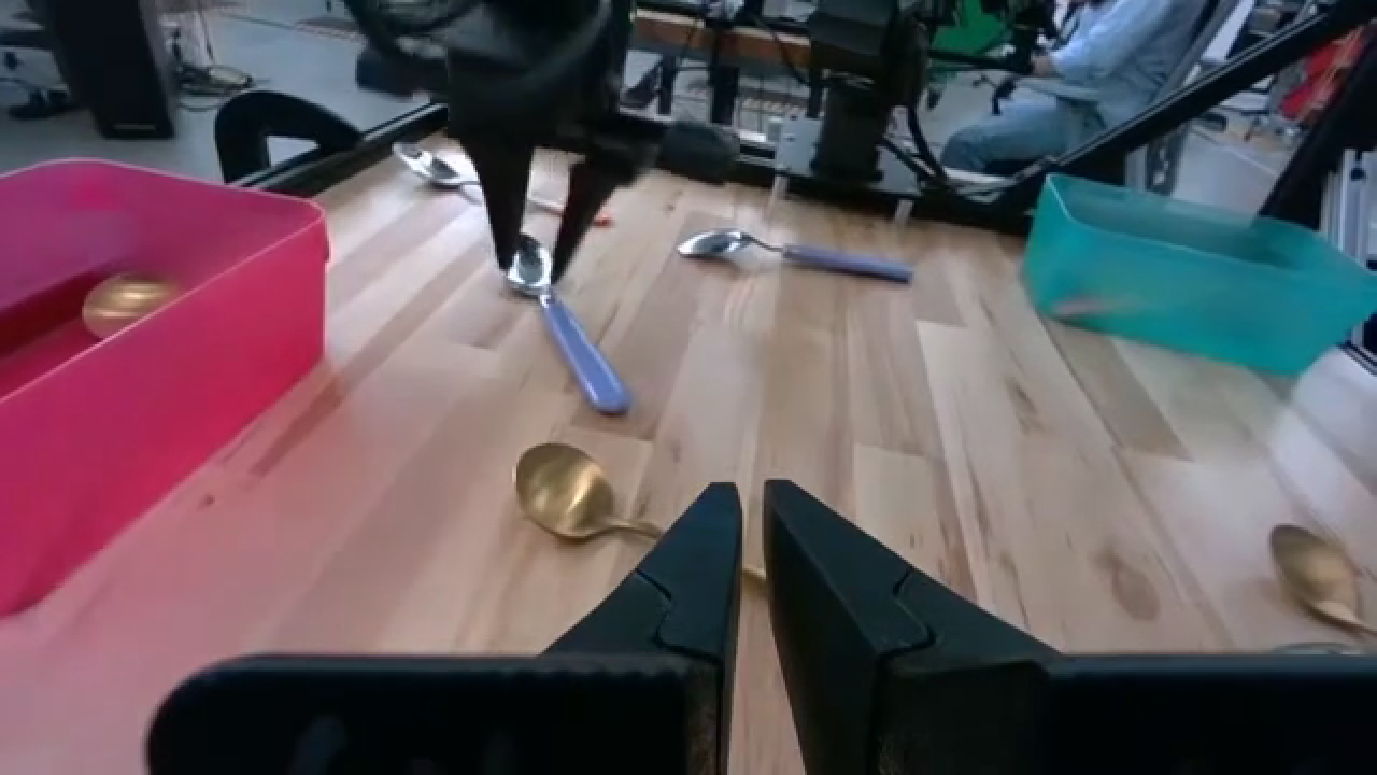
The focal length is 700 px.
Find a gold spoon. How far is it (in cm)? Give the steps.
Pixel: (566, 498)
Edges: (553, 534), (608, 479)
Span in the image = √((608 − 553)² + (534 − 479)²) = 78 px
Actual span ≈ 2.8 cm
Distance from the camera = focal length × actual span / span in the image = 700 × 2.8 / 78 = 25.1 cm
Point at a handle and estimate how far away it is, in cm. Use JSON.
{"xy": [599, 384], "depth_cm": 31.8}
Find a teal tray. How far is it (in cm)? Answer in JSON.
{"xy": [1208, 280], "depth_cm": 41.8}
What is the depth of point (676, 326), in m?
0.385
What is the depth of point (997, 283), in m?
0.497
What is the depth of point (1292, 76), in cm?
50.4
